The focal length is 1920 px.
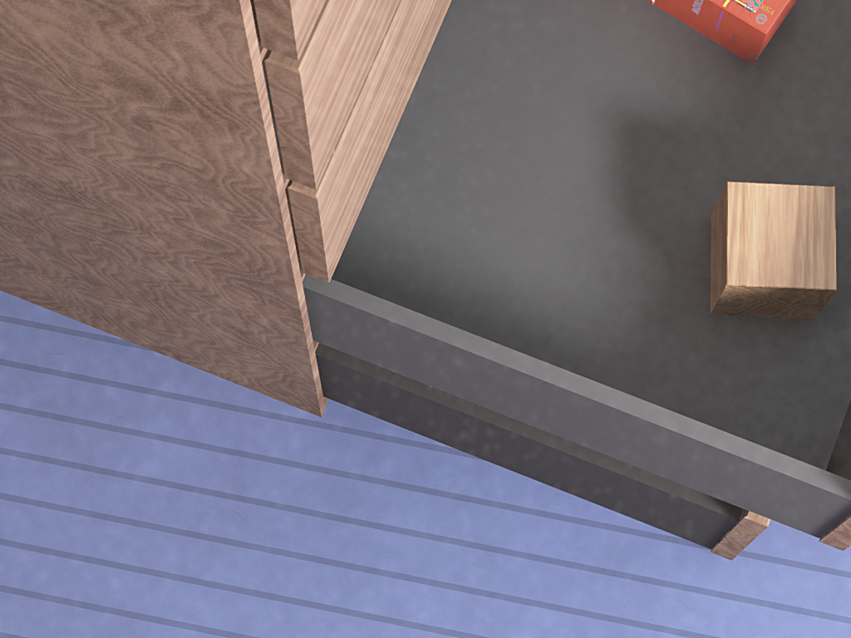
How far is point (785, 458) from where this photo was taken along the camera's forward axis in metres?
0.83

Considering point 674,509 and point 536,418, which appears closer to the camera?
point 536,418

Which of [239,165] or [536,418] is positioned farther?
[536,418]

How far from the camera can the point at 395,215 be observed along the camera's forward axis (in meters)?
0.95

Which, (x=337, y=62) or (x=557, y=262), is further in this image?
(x=557, y=262)

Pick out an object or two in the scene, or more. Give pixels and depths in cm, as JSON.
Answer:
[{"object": "cube", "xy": [773, 250], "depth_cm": 89.0}]

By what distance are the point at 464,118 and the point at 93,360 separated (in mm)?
255

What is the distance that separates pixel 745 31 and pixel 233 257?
0.30m

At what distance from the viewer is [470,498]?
1037 mm

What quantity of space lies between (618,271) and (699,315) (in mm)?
45

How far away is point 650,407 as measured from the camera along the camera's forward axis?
833mm

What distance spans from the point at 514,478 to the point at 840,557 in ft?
0.59

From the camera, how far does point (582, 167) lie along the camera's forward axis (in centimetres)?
95.5

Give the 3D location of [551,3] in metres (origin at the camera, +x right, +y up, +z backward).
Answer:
(0.064, 0.160, -0.978)

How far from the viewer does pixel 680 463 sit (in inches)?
34.55

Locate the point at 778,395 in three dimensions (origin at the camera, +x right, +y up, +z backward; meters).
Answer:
(0.169, -0.037, -0.924)

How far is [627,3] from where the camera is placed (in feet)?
3.21

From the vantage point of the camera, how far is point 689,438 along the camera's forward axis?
831 millimetres
